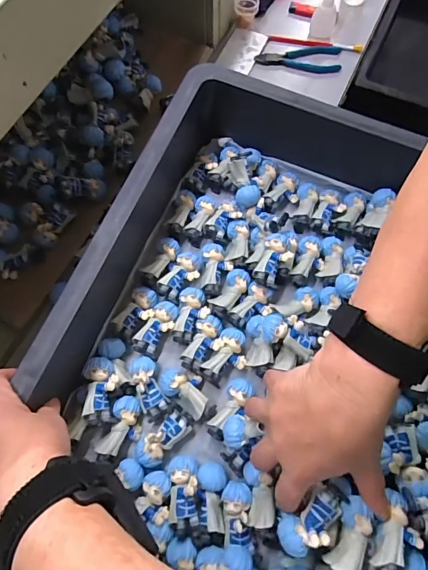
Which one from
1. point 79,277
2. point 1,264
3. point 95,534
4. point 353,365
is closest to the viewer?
point 95,534

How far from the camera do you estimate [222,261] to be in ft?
1.51

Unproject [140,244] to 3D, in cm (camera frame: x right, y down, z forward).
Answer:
(-8.5, -4.8, 45.5)

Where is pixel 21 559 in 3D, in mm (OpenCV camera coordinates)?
(-90, 127, 201)

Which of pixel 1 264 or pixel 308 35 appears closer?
pixel 1 264

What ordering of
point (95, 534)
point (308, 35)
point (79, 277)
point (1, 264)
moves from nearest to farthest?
point (95, 534), point (79, 277), point (1, 264), point (308, 35)

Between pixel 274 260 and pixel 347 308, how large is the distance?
0.542 feet

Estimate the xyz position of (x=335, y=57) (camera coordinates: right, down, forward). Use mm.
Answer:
(187, -356, 595)

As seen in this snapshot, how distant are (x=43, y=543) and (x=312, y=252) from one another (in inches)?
14.23

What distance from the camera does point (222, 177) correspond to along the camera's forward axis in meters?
0.49

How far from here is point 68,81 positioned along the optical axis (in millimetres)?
514

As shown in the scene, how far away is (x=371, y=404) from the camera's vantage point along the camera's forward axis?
260 millimetres

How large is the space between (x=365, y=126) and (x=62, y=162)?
363mm

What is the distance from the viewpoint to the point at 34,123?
19.54 inches

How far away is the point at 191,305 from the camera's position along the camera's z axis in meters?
0.44

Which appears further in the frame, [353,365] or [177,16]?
[177,16]

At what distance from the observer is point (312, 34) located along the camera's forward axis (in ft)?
2.02

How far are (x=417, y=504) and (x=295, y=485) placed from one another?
10.4 centimetres

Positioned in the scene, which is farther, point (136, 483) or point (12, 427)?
point (136, 483)

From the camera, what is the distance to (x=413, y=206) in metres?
0.26

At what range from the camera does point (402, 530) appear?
33.0cm

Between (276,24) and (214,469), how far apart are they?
656 mm

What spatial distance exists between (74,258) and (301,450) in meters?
0.32
